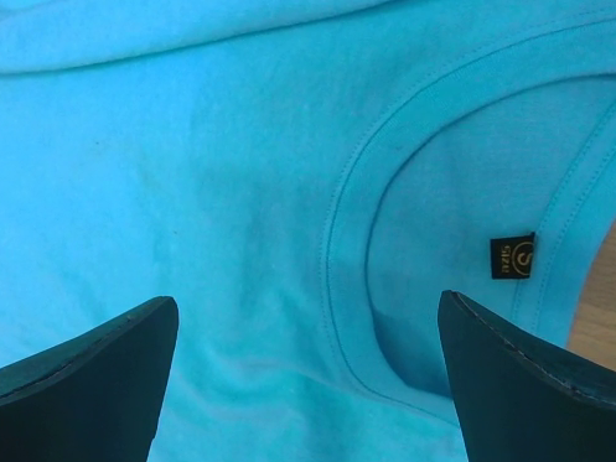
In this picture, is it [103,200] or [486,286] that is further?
[103,200]

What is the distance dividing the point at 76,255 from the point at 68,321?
4.3cm

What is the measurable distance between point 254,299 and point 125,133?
0.096 meters

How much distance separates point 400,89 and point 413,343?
106mm

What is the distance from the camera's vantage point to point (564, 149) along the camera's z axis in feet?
0.571

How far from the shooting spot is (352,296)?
213 mm

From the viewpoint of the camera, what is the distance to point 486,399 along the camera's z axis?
0.106m

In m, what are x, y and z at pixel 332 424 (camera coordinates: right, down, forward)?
(0.012, 0.094, 0.234)

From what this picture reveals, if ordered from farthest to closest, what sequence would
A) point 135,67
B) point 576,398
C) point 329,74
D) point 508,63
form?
point 135,67 → point 329,74 → point 508,63 → point 576,398

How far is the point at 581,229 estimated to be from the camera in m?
0.179

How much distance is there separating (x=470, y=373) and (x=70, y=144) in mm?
214

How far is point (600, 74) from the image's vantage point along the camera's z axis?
0.165 m

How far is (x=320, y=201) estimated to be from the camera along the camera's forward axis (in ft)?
0.682

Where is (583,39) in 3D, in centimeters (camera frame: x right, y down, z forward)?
(9.1, -6.4, 16.0)

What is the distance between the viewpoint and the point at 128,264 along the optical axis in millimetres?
249

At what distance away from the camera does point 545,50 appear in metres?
0.166

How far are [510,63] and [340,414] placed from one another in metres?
0.168

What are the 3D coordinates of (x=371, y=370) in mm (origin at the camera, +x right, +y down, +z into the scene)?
(28, 61, 211)

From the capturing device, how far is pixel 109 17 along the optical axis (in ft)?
0.666

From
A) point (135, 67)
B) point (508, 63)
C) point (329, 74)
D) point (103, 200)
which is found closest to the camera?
point (508, 63)

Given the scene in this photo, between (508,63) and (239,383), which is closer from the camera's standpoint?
(508,63)

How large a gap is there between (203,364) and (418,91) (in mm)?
168

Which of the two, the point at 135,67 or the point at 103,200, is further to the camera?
the point at 103,200
